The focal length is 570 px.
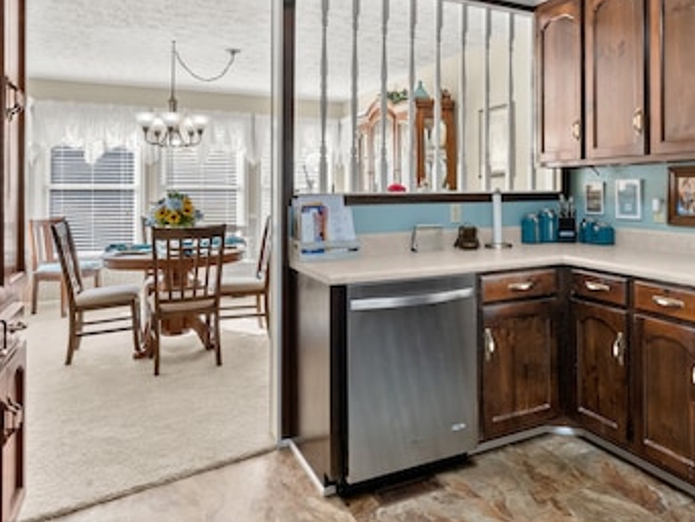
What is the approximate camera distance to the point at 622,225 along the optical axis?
10.2ft

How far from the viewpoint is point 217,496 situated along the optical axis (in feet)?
8.41

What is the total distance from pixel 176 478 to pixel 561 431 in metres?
1.85

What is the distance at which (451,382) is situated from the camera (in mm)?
2544

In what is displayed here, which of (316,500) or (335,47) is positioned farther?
(335,47)

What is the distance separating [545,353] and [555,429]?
0.44m

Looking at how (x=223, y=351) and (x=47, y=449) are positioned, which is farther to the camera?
(x=223, y=351)

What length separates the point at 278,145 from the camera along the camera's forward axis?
9.38 ft

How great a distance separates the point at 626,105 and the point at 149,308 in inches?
151

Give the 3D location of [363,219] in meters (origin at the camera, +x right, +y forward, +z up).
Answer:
(0.10, 3.04, 0.23)

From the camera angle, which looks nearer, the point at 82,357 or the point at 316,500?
the point at 316,500

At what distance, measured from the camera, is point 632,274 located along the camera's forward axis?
2.33m

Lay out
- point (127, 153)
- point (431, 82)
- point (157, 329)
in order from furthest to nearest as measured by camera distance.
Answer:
point (127, 153), point (431, 82), point (157, 329)

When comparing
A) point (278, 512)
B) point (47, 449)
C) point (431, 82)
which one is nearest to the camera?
point (278, 512)

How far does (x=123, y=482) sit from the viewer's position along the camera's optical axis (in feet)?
8.91

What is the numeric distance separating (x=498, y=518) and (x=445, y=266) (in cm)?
102

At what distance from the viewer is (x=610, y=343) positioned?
252 centimetres

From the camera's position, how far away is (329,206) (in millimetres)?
2842

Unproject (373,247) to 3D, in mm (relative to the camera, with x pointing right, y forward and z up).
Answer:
(159, 3054, 82)

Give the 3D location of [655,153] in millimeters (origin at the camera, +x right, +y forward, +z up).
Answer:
(1489, 2531, 515)

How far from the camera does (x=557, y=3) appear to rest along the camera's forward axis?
10.1ft

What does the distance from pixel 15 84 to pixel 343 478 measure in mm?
1925

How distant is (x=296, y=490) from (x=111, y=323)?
10.9 feet
